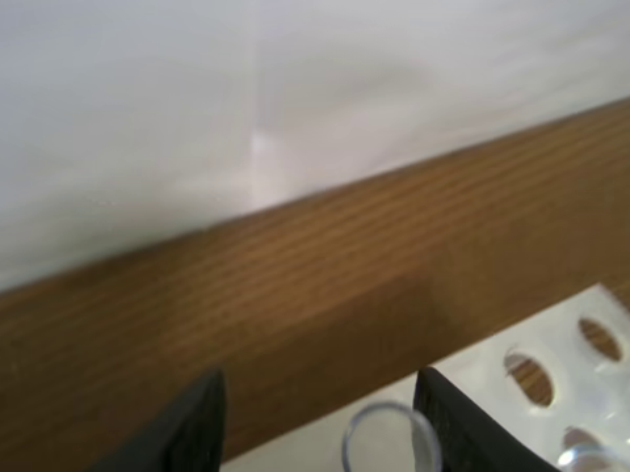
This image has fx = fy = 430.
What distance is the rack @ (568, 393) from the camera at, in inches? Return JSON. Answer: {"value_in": 4.7}
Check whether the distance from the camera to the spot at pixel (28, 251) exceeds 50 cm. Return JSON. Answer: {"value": false}
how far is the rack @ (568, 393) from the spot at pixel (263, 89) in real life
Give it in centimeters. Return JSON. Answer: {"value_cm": 17.8}
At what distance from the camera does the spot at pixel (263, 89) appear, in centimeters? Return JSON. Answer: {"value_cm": 21.0}
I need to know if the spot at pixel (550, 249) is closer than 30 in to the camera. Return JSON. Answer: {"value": true}
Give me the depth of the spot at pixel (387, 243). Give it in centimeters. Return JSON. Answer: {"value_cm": 26.4}
